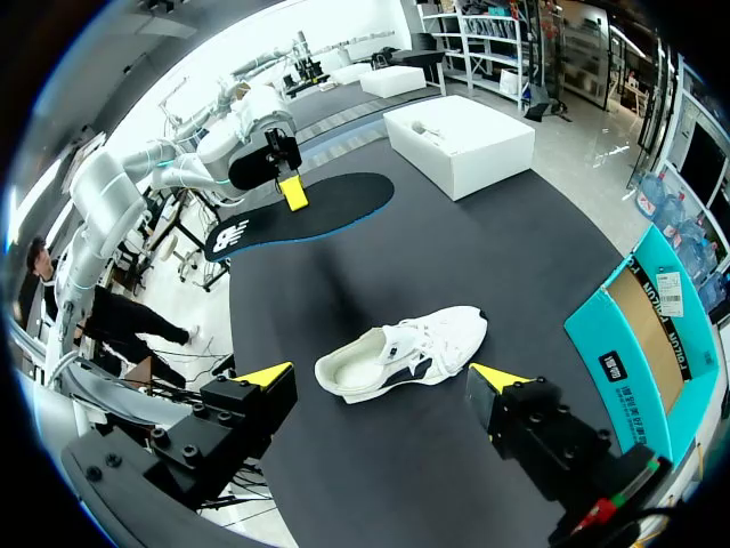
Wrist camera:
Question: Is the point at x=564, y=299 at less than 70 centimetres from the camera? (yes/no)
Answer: yes

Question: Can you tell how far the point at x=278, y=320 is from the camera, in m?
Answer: 0.522 metres

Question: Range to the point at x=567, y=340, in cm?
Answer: 34.4 centimetres

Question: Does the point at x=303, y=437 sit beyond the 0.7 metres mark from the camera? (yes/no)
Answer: no

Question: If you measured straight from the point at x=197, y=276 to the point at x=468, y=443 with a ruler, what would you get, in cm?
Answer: 270.9 centimetres

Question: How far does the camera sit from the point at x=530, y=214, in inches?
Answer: 19.6 inches

